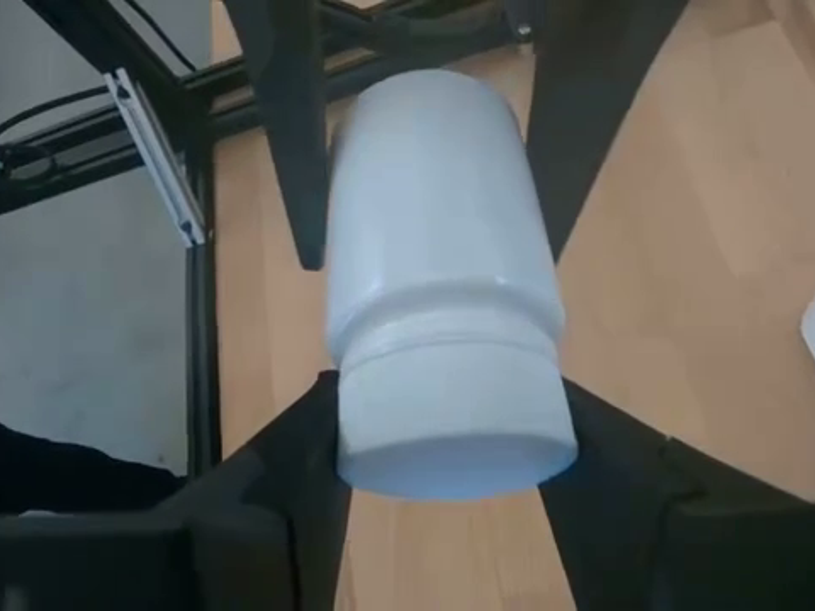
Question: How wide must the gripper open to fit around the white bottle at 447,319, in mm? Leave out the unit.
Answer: 36

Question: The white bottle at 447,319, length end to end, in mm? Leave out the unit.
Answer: 78

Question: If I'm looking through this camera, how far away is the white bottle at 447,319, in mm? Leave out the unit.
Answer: 78

